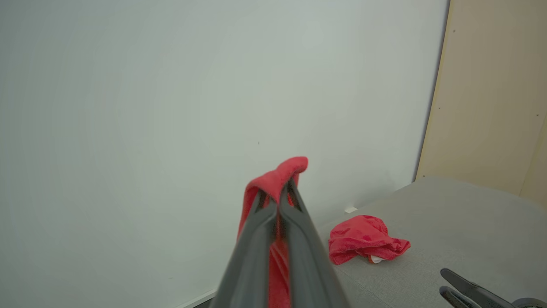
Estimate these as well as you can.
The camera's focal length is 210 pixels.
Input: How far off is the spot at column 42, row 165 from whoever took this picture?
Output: 42.3 cm
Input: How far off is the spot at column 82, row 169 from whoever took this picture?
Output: 46.7 cm
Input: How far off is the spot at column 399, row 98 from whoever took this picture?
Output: 120.8 cm
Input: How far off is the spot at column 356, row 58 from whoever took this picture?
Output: 92.4 cm
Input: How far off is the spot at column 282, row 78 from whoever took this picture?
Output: 73.8 cm
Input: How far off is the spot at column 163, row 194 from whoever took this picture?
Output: 58.2 cm
